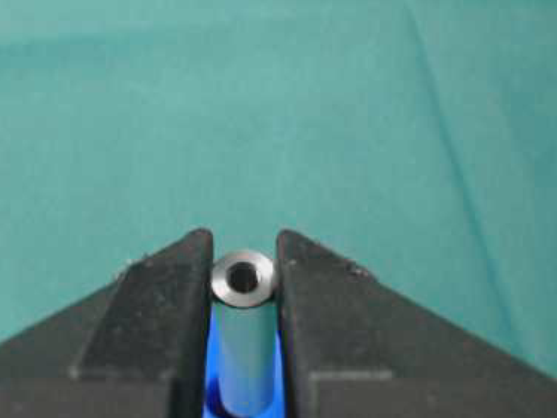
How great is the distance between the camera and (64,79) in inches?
12.77

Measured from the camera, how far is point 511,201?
0.986 feet

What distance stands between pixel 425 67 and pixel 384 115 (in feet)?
0.083

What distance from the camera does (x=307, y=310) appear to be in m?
0.117

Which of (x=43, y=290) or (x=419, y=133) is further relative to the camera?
(x=419, y=133)

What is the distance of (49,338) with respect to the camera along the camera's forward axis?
0.103m

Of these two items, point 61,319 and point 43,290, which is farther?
point 43,290

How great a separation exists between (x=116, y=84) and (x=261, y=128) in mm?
52

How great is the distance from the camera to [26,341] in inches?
4.02

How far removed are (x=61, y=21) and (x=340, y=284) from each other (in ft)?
0.798

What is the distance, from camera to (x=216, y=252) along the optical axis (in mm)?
289

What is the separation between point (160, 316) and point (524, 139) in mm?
225

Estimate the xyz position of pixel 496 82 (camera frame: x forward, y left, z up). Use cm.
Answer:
(32.8, -7.3, 4.2)

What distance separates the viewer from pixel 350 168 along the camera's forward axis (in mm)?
306

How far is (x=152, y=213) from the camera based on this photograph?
0.295 m

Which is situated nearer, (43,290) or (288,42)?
(43,290)

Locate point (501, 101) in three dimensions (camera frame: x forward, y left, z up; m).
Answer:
(0.323, -0.073, 0.035)

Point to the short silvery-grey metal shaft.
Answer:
(244,347)
